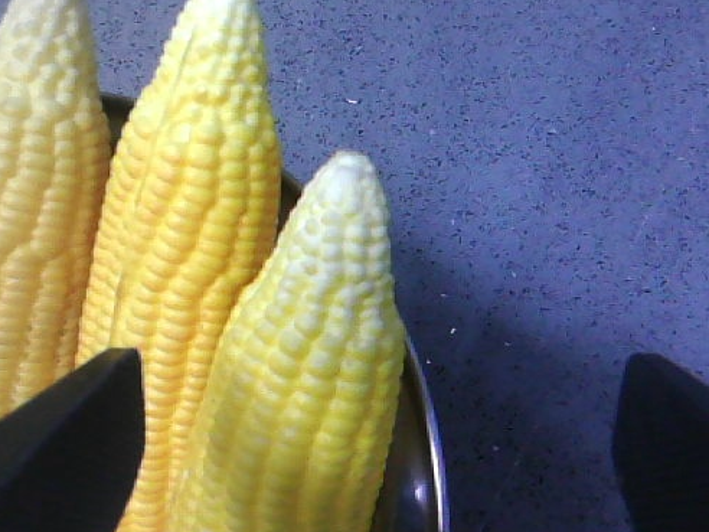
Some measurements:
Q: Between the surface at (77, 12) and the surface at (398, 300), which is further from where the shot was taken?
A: The surface at (398, 300).
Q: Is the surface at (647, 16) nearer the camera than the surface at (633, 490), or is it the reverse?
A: The surface at (633, 490).
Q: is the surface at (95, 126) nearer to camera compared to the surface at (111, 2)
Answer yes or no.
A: Yes.
